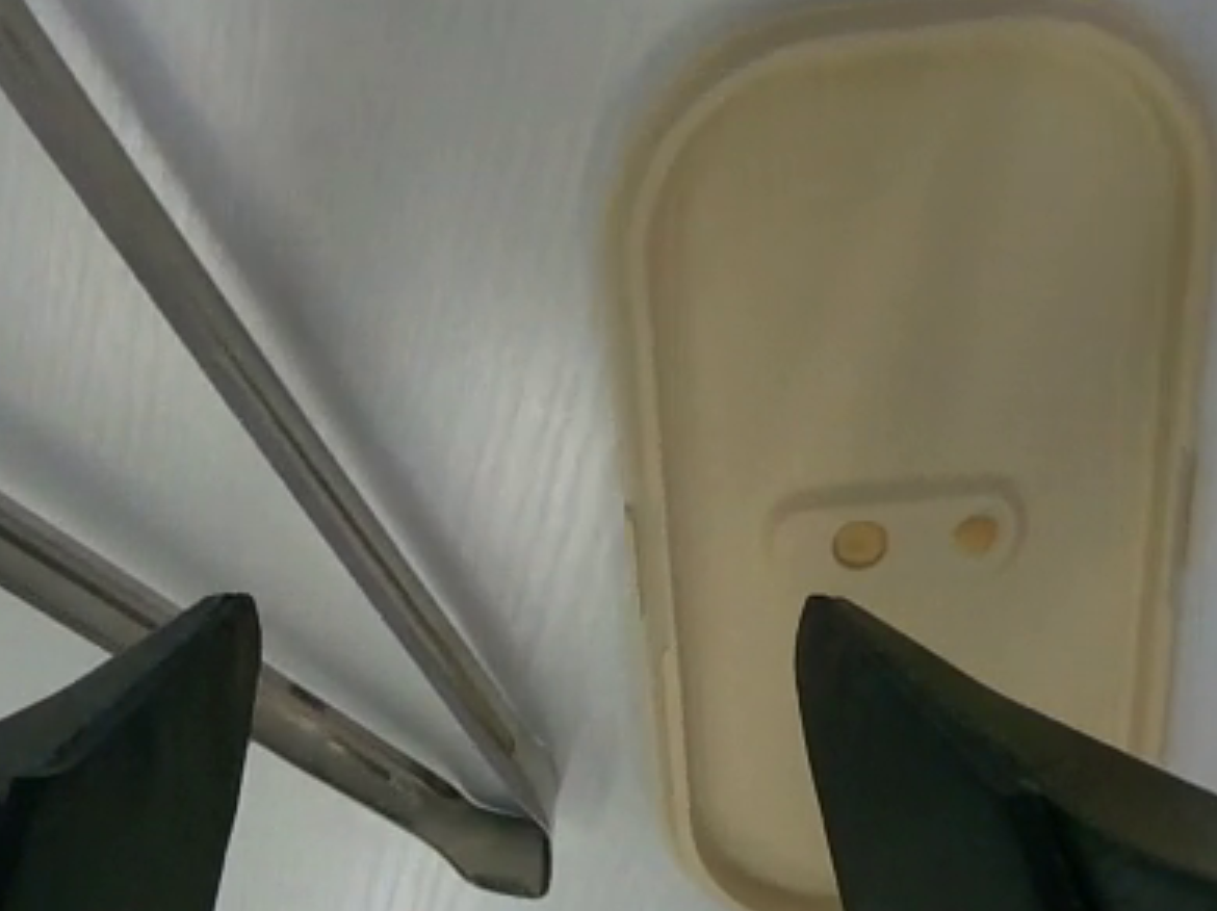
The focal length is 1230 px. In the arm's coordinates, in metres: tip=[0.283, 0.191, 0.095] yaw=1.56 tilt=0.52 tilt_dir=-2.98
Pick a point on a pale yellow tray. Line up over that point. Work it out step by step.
Pale yellow tray: pixel (909, 244)
Spot straight below the gripper: (571, 406)
Offset right in the picture: about 0.058 m
Offset up in the picture: about 0.033 m
Picture right, in the arm's axes = (cos(yaw), sin(yaw)) = (cos(1.56), sin(1.56)) = (0.011, 1.000)
Picture up, in the arm's axes = (-sin(yaw), cos(yaw)) = (-1.000, 0.011)
Move = offset right * picture right + offset up * picture up = 0.058 * (0.011, 1.000) + 0.033 * (-1.000, 0.011) = (-0.032, 0.058) m
Goal = tip + move = (0.283, 0.191) + (-0.032, 0.058) = (0.251, 0.249) m
Distance to move = sqrt((-0.032)^2 + 0.058^2) = 0.066 m
Lined up to begin with (within 0.02 m)? 0.066 >= 0.02, so no
